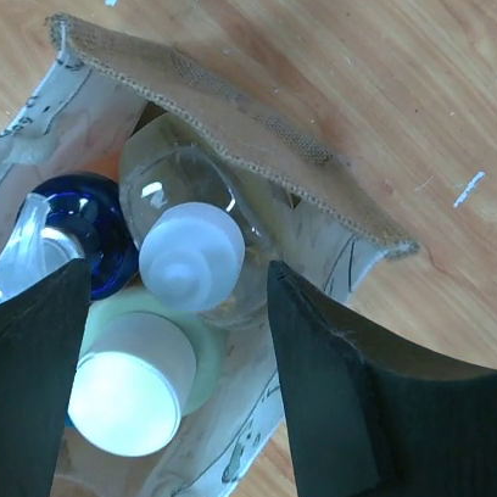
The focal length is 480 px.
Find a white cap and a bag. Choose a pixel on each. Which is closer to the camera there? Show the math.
White cap: at (191, 255), depth ~ 13.5 cm
Bag: at (83, 110), depth ~ 18.7 cm
Comparison: 13.5 < 18.7
Closer to the camera: white cap
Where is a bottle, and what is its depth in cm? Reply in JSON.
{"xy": [205, 219], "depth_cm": 13.8}
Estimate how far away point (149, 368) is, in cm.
17.8
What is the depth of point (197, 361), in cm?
20.8
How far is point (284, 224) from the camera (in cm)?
17.4
